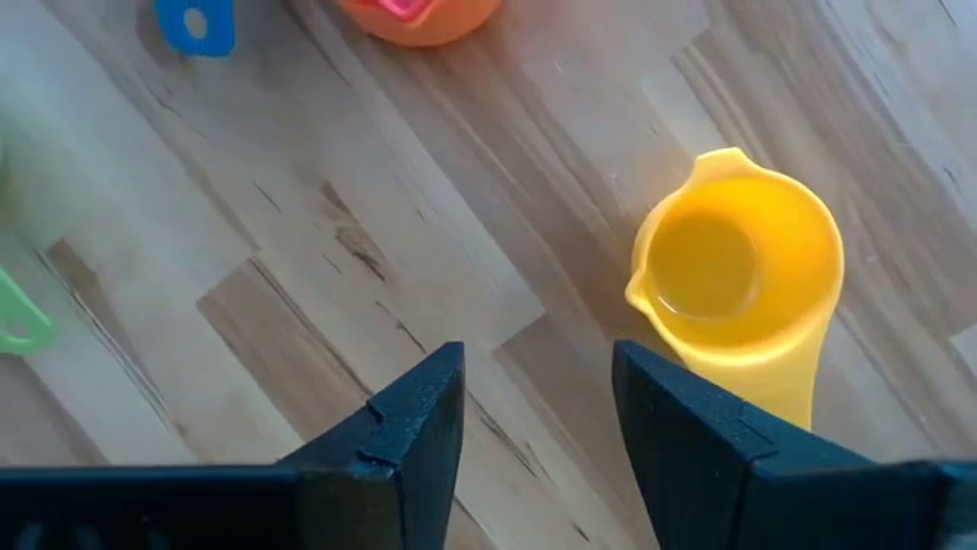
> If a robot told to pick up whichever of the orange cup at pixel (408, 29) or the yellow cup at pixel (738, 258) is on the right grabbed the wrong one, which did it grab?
the orange cup
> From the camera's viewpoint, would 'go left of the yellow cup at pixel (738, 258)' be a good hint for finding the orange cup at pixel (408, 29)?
yes
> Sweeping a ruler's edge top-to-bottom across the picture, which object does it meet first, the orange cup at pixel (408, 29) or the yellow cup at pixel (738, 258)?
the orange cup
